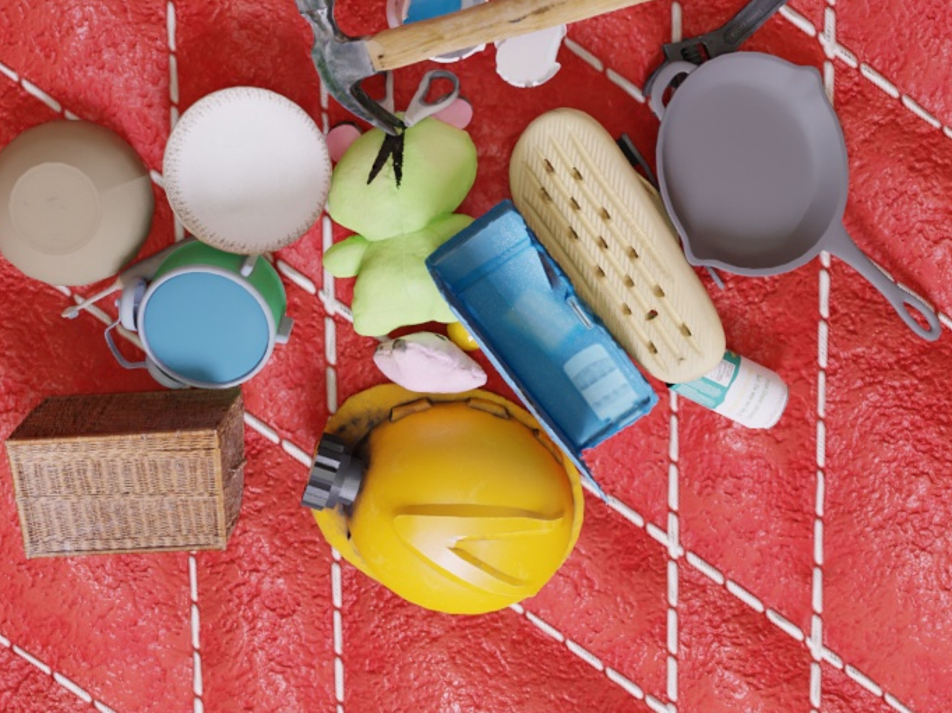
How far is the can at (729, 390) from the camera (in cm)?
113.8
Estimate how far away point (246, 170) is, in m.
1.08
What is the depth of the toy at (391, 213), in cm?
110.1
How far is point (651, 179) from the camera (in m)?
1.14
